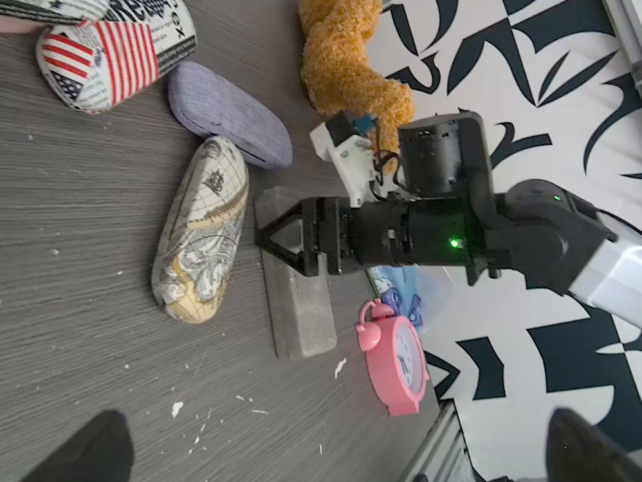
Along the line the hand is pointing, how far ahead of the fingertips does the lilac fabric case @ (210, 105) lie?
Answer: 314 millimeters
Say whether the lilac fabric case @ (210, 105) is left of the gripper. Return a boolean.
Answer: true
